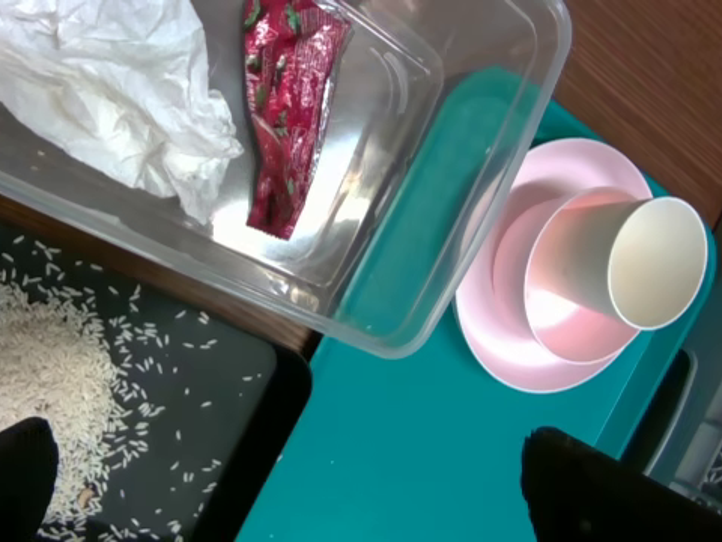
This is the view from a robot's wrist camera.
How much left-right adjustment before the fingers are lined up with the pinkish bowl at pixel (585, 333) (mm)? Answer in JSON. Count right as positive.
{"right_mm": 228}
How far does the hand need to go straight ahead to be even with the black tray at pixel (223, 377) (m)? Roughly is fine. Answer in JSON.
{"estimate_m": 0.18}
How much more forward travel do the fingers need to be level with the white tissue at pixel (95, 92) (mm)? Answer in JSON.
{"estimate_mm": 180}
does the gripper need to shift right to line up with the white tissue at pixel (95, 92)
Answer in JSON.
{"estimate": false}
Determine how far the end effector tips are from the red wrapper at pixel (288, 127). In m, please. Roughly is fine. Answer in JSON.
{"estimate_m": 0.20}
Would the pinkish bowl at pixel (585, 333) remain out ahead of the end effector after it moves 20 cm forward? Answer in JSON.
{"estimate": true}
